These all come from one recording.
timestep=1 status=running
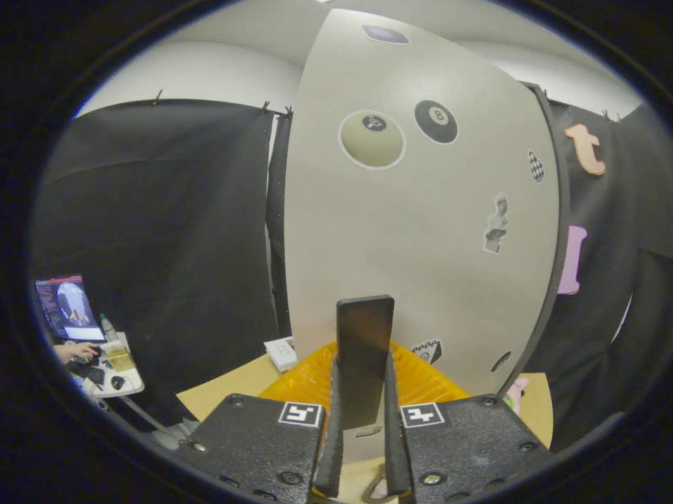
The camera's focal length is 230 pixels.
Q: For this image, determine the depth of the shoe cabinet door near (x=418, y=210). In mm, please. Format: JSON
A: {"answer_mm": 148}
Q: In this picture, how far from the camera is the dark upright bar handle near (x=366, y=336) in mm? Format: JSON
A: {"answer_mm": 122}
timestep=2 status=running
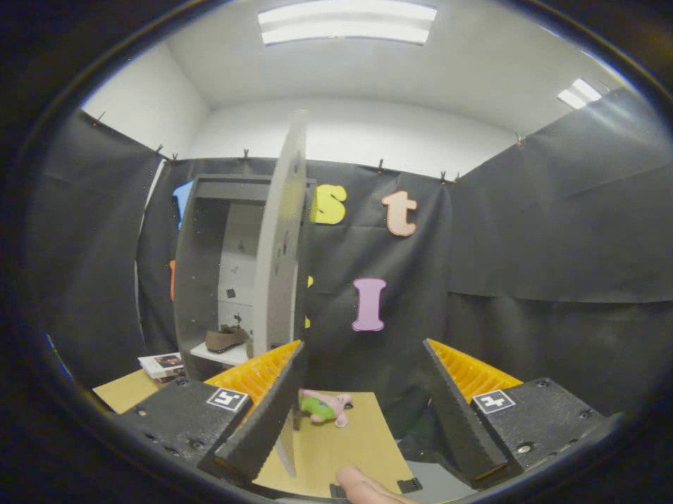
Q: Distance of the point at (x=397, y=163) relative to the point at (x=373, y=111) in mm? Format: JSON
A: {"answer_mm": 598}
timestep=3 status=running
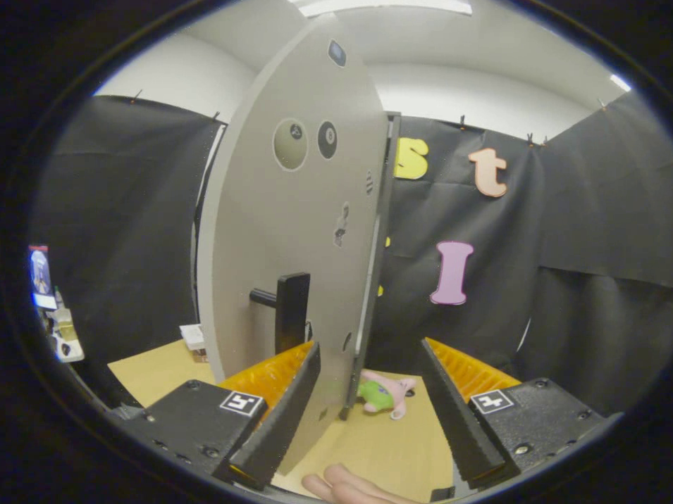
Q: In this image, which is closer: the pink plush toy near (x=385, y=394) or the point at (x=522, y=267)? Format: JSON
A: {"answer": "pink plush toy near (x=385, y=394)"}
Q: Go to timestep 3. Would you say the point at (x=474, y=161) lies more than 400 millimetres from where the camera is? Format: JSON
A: {"answer": true}
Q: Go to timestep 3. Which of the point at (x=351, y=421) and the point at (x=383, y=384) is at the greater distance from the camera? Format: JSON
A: {"answer": "point at (x=383, y=384)"}
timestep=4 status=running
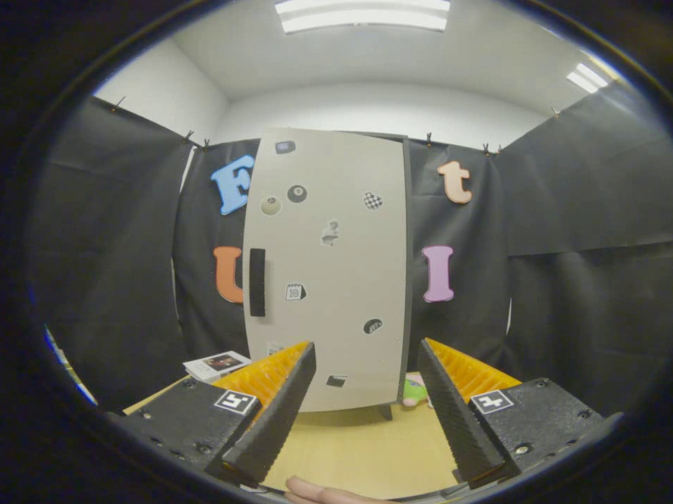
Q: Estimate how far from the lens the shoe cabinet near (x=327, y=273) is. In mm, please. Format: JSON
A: {"answer_mm": 413}
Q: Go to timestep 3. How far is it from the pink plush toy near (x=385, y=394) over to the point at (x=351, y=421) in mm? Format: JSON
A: {"answer_mm": 147}
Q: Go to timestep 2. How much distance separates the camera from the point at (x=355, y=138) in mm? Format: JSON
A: {"answer_mm": 1359}
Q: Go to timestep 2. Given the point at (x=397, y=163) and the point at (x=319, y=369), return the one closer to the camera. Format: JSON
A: {"answer": "point at (x=319, y=369)"}
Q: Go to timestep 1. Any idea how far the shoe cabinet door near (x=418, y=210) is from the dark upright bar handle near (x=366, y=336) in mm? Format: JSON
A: {"answer_mm": 100}
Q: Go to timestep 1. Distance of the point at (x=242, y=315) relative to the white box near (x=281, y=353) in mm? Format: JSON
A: {"answer_mm": 555}
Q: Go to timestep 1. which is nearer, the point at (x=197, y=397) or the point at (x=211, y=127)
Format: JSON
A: {"answer": "point at (x=197, y=397)"}
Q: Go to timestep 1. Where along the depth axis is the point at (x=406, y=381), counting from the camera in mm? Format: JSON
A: {"answer_mm": 95}
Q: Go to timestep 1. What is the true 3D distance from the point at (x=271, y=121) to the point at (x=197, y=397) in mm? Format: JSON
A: {"answer_mm": 1609}
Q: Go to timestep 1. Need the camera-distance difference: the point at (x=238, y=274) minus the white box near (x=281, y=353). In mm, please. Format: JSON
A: {"answer_mm": 441}
